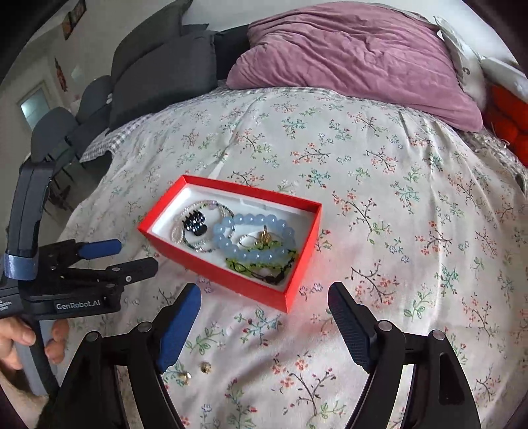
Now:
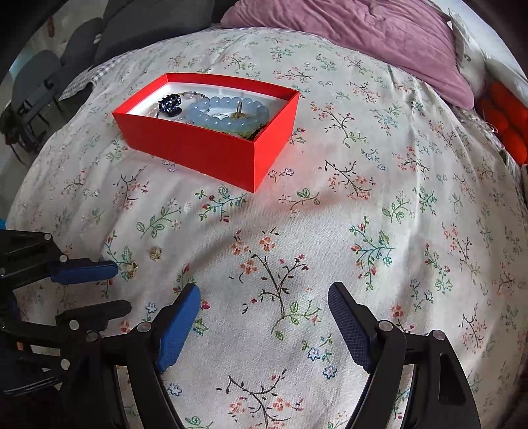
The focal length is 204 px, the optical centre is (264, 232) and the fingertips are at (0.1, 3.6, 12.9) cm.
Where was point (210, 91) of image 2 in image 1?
[231, 200]
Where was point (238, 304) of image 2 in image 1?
[280, 408]
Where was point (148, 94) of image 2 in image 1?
[169, 200]
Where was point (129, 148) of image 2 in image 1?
[161, 255]
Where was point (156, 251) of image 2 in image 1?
[205, 365]
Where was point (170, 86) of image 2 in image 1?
[190, 190]
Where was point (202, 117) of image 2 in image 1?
[230, 247]
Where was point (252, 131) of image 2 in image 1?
[281, 265]
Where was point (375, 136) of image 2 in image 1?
[398, 221]
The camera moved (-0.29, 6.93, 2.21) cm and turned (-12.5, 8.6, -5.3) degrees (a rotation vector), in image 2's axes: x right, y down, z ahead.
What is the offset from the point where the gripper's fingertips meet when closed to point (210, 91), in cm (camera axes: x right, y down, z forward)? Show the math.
In image 1: (231, 200)
Lens distortion: too large to triangulate
Depth by eye ≈ 17.7 cm
Right of the camera ≈ -5.9 cm
Down from the camera ≈ -15.3 cm
From the fingertips = (right, down, depth) - fingertips = (-5.9, -15.3, 17.7) - (0.1, 3.6, 12.9) = (-6.0, -18.9, 4.8) cm
Between the fingers? no
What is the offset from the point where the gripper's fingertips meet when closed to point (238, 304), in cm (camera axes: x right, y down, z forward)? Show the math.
In image 1: (280, 408)
Lens distortion: too large to triangulate
Depth by eye ≈ 13.0 cm
Right of the camera ≈ -1.8 cm
Down from the camera ≈ 4.8 cm
From the fingertips = (right, down, depth) - fingertips = (-1.8, 4.8, 13.0) - (0.1, 3.6, 12.9) = (-1.9, 1.2, 0.1) cm
Between the fingers? maybe
